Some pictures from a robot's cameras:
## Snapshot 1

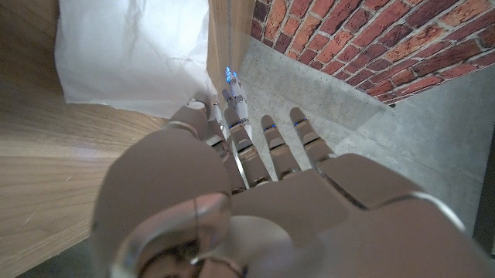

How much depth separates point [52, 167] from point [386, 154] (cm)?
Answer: Measured from the camera, point [386, 154] sits behind point [52, 167] by 81.9 cm.
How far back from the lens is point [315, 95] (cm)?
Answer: The depth of point [315, 95] is 96.9 cm.
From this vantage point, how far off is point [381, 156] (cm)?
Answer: The range from the camera to point [381, 156] is 96.3 cm.
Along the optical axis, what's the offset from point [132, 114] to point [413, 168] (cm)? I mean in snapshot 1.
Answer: The distance from the camera to point [413, 168] exceeds that to point [132, 114] by 74.7 cm.
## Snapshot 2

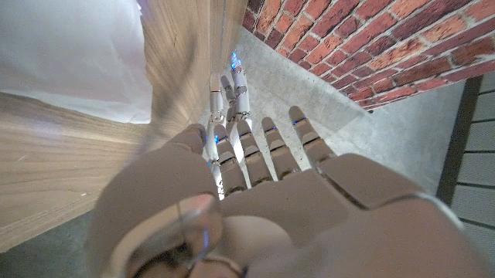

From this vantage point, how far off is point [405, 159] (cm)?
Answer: The scene depth at point [405, 159] is 107.9 cm.
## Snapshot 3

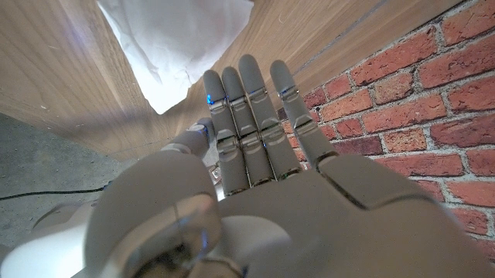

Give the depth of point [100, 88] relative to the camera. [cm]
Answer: In camera coordinates, point [100, 88] has a depth of 20.9 cm.
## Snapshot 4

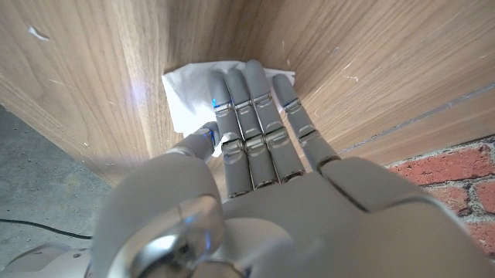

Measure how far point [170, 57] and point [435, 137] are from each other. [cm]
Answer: The estimated distance from point [435, 137] to point [170, 57] is 47.3 cm.
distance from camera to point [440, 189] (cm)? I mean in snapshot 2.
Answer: The distance from the camera to point [440, 189] is 109.2 cm.
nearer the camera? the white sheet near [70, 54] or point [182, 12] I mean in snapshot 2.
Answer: Checking the white sheet near [70, 54] against point [182, 12], the one with less depth is the white sheet near [70, 54].
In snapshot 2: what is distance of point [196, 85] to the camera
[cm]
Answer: Point [196, 85] has a depth from the camera of 51.7 cm.
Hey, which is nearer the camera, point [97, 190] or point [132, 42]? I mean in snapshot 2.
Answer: Of point [97, 190] and point [132, 42], the shallower in depth is point [132, 42].
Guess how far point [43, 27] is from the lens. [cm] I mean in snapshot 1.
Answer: As far as I can tell, point [43, 27] is 10.7 cm from the camera.
